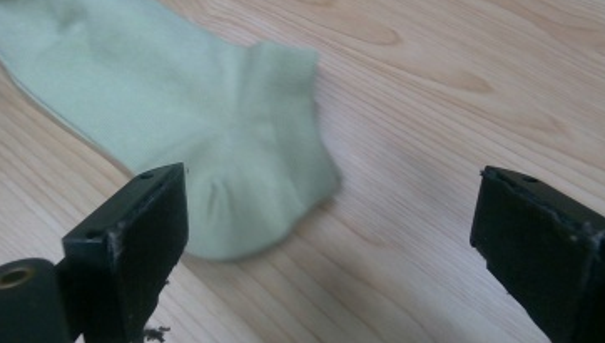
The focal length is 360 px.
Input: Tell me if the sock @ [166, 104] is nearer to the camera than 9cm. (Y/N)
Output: N.
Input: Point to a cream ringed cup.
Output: I can't find the cream ringed cup in this picture.
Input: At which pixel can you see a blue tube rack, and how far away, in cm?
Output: I can't see the blue tube rack here.
